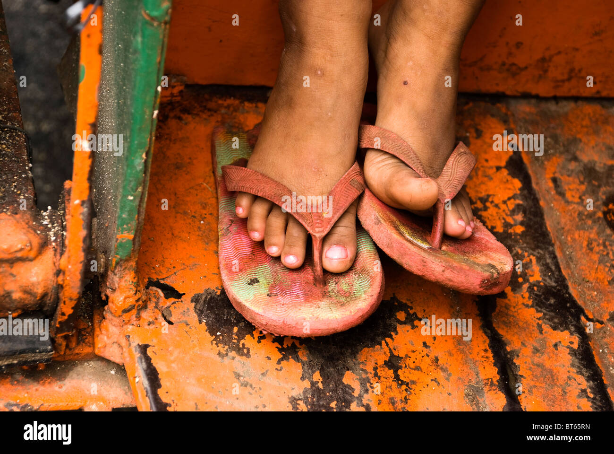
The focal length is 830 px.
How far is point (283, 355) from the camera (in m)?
0.465
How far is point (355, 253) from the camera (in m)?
0.476
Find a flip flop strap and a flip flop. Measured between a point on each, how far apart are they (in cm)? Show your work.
Flip flop strap: pixel (286, 196), depth: about 48.2 cm
Flip flop: pixel (268, 273), depth: about 47.2 cm
Difference across the image: about 4.6 cm
Depth difference = 48.2 - 47.2 = 1.0 cm
Straight-line distance = sqrt(difference across the image^2 + depth difference^2) = sqrt(4.6^2 + 1.0^2) = 4.7 cm
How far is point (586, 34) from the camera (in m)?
0.600
